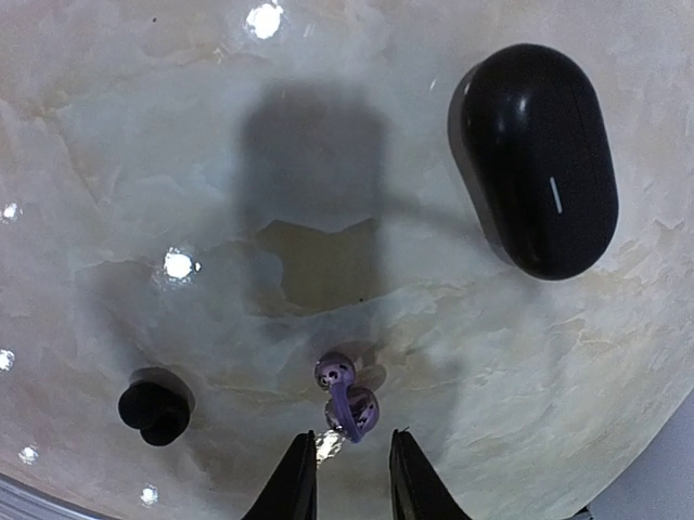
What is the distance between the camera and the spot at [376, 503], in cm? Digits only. 16
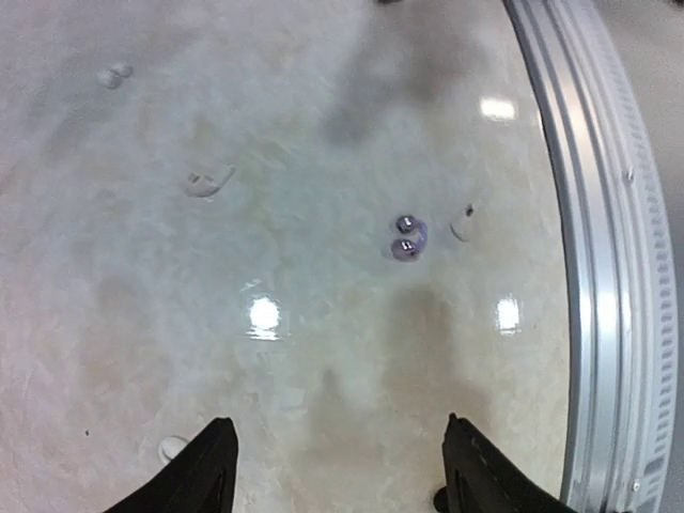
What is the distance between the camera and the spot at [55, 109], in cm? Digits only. 25
